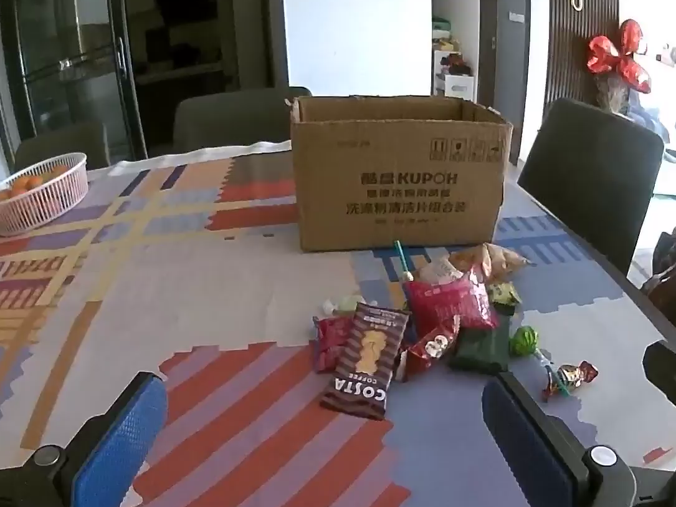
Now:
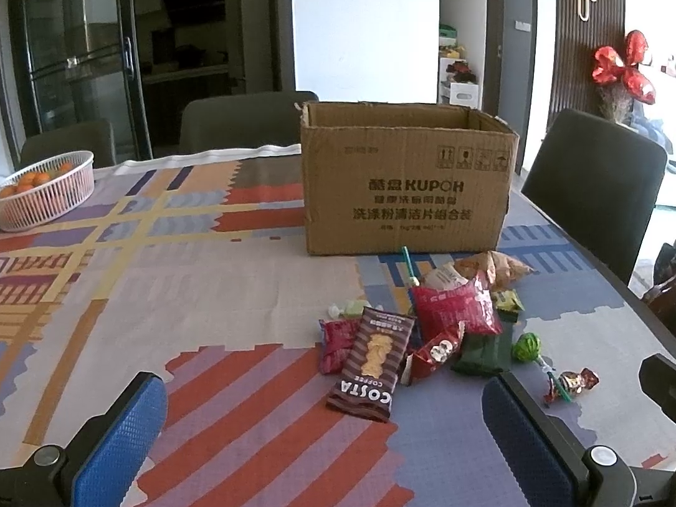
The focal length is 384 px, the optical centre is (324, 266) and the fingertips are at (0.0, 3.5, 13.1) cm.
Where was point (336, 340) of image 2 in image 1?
[330, 337]
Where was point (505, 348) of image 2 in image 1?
[502, 342]
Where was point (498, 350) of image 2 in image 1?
[495, 344]
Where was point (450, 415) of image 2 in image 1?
[446, 411]
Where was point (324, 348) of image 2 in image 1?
[318, 346]
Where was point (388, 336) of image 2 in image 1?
[382, 332]
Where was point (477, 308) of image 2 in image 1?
[473, 302]
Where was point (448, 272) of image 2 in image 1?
[444, 265]
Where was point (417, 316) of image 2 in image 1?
[411, 311]
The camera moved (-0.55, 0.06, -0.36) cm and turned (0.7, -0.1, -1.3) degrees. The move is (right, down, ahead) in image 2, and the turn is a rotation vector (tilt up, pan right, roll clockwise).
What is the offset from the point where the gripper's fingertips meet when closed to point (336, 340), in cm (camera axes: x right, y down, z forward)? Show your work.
Match in image 1: (330, 337)
Lens distortion: small
Corrected for the turn = (330, 337) rotated by (-0.7, 0.1, 1.3) degrees = (329, 342)
Parallax in x = 329 − 336 = -7 px, too small to triangulate
Depth by eye ≈ 30.8 cm
Right of the camera ≈ 1.0 cm
Down from the camera ≈ 6.1 cm
From the fingertips = (right, down, depth) − fingertips = (1.0, 6.1, 30.8) − (0.0, 3.5, 13.1) = (1.0, 2.6, 17.7) cm
Between the fingers? no
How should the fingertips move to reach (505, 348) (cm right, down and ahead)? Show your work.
Match in image 1: (502, 342)
Lens distortion: too large to triangulate
Depth by eye ≈ 29.3 cm
Right of the camera ≈ 15.3 cm
Down from the camera ≈ 7.0 cm
From the fingertips = (right, down, depth) − fingertips = (15.3, 7.0, 29.3) − (0.0, 3.5, 13.1) = (15.3, 3.5, 16.2) cm
Between the fingers? no
